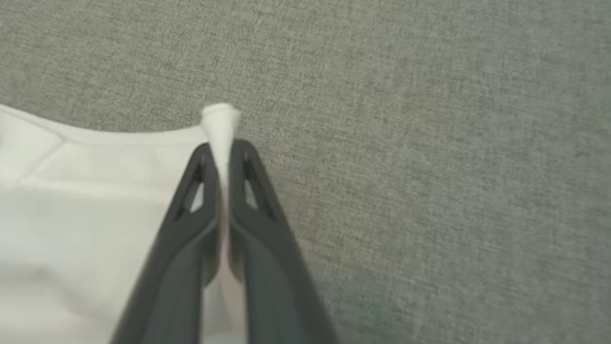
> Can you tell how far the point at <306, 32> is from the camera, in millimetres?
Depth: 148 mm.
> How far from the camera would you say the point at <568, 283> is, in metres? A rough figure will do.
Estimated at 0.13 m.
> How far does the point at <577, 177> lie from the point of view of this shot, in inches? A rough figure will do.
Its depth is about 6 in.
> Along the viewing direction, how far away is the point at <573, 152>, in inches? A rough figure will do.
6 in, roughly.
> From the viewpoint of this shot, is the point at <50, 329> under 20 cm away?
yes
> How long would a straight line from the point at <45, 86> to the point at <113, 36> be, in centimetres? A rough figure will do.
About 3 cm.
